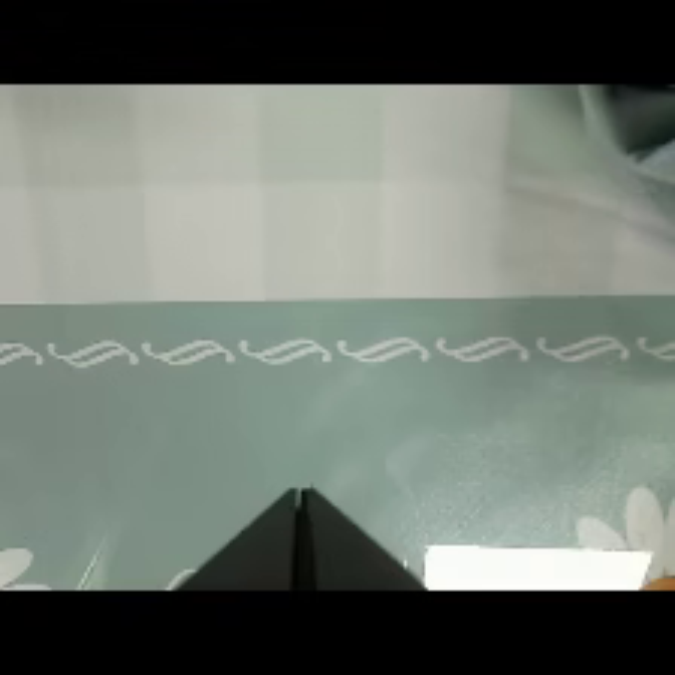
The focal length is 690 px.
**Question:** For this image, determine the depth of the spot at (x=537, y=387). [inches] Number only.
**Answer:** 10.6

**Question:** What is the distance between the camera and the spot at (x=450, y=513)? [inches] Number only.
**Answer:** 11.4

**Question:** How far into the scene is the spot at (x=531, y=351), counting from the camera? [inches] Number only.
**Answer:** 10.4

